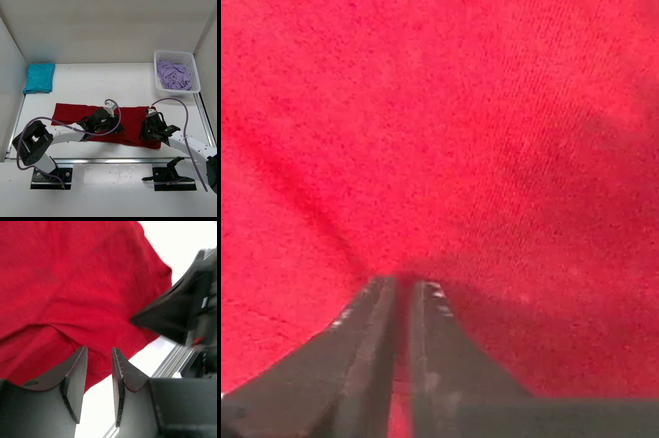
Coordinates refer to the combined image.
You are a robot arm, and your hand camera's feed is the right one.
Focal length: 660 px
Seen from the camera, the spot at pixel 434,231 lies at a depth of 6.0 in.
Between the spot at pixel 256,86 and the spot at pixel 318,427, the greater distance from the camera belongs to the spot at pixel 256,86.
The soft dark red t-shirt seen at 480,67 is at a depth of 5.4 in.
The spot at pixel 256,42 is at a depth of 5.8 in.
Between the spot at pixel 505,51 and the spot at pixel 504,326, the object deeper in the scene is the spot at pixel 504,326.
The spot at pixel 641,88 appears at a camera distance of 5.3 in.
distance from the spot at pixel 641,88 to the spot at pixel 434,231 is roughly 2.2 in
